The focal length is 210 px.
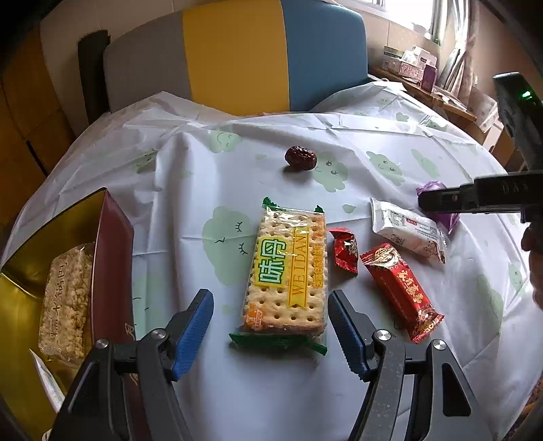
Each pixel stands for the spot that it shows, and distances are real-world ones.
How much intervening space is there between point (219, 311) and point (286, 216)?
82 mm

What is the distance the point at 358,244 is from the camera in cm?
16.2

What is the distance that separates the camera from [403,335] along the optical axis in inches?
4.55

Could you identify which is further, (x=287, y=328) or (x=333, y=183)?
(x=333, y=183)

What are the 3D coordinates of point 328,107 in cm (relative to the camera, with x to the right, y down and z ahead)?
(22.8, -50.9, 68.1)

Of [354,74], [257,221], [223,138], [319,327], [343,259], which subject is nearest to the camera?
[319,327]

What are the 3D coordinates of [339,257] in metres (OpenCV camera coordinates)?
(0.048, 0.014, 0.139)

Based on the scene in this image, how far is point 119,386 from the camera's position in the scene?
0.046m

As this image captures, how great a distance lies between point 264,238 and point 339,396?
11.7 centimetres

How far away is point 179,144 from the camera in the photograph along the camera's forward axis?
219 millimetres

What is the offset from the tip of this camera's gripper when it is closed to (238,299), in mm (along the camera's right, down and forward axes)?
(-20, 7, 2)

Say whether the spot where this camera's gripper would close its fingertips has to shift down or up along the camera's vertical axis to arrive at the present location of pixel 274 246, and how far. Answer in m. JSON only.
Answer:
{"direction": "up", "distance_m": 0.029}

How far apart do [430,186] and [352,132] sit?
14.5cm

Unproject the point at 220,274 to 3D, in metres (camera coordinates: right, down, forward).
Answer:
(-0.034, 0.026, 0.141)

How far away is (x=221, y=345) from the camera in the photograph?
0.113 m

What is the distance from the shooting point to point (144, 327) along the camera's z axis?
123 mm

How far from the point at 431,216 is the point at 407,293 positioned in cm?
12.2

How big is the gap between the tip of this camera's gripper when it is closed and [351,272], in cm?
6.4

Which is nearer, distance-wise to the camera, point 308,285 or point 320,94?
point 308,285

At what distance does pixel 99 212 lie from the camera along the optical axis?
0.144 metres

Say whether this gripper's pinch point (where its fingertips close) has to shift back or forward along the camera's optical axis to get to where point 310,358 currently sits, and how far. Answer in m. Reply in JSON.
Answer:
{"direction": "back", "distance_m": 0.018}

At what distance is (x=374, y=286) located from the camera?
5.50 inches

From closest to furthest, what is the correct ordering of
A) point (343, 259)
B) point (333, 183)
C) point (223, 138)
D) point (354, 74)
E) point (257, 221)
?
1. point (343, 259)
2. point (257, 221)
3. point (333, 183)
4. point (223, 138)
5. point (354, 74)

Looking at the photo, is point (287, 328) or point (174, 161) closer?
point (287, 328)

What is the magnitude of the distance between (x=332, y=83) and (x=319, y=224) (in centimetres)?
81.8

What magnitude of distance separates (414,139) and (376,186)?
212 millimetres

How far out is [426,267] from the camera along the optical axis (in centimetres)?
14.7
